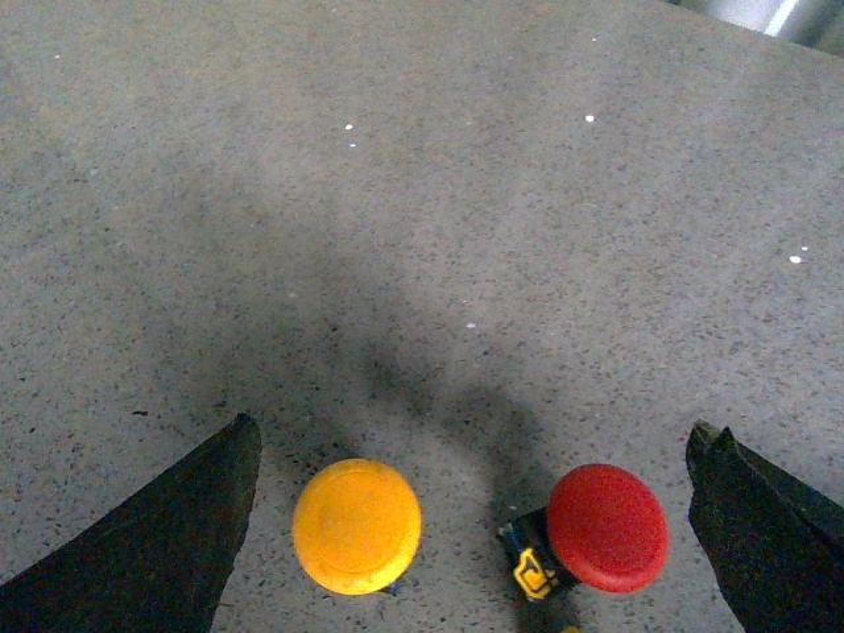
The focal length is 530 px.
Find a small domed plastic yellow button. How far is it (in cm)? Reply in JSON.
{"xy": [358, 526], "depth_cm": 14.7}
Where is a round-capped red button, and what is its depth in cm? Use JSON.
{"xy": [607, 526], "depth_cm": 15.7}
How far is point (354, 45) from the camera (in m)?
0.416
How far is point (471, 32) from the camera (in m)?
0.440
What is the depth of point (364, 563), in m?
0.141
